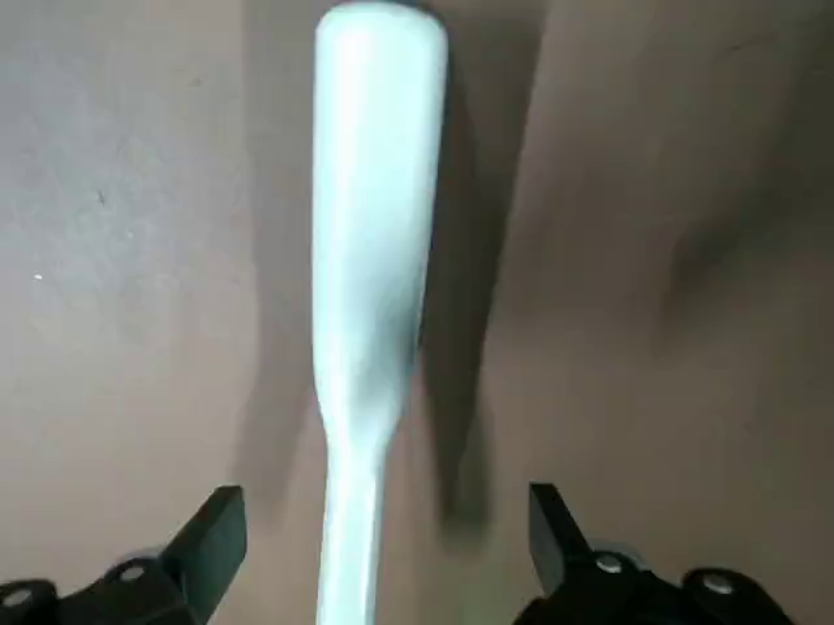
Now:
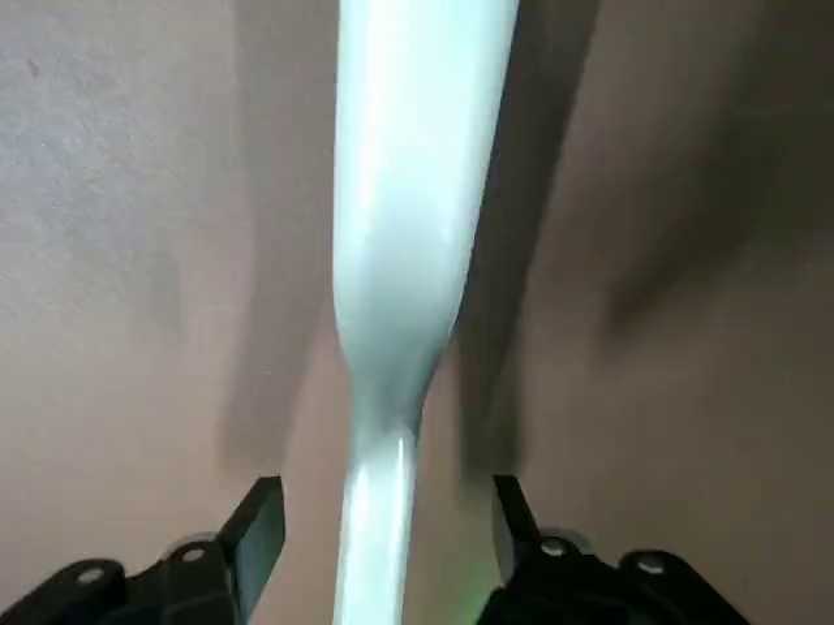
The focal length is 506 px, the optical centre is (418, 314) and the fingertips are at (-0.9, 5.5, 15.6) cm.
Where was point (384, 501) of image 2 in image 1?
[356, 520]
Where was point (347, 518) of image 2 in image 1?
[324, 551]
